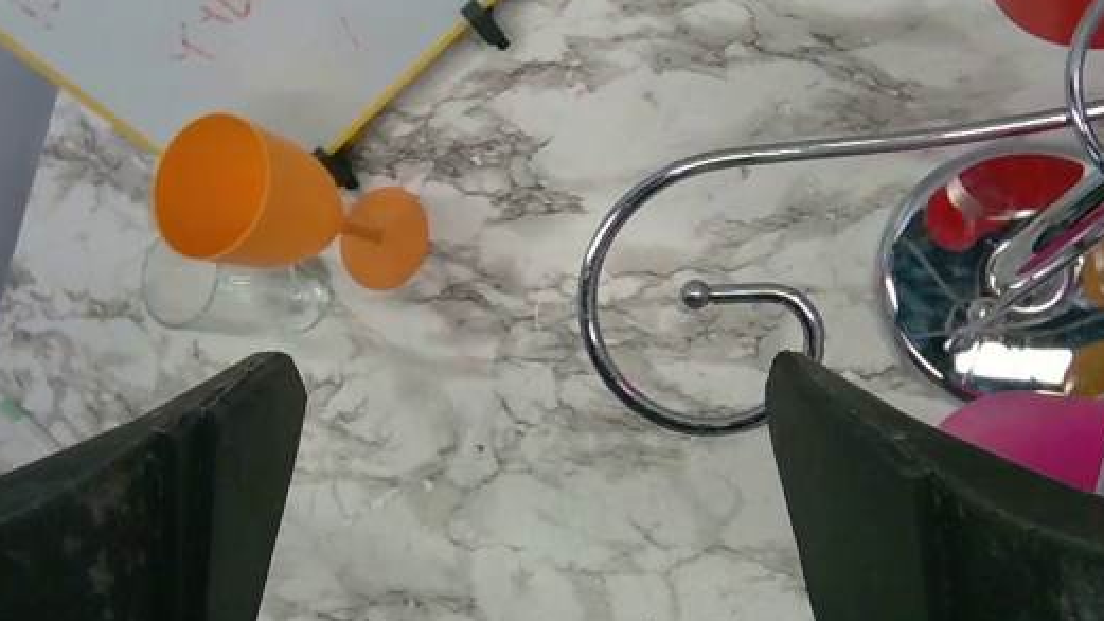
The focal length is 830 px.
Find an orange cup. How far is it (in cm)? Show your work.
Location: (242, 196)
Endpoints: (155, 179), (342, 204)
Apparent span = √((342 − 155)² + (204 − 179)²) = 189 px
Real span ≈ 10.4 cm
Depth = focal length × real span / apparent span = 830 × 10.4 / 189 = 45.7 cm
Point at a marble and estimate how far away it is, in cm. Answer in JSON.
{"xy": [524, 573], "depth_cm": 52.2}
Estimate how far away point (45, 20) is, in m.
0.519
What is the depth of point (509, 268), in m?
0.556
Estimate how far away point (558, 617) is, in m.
0.509
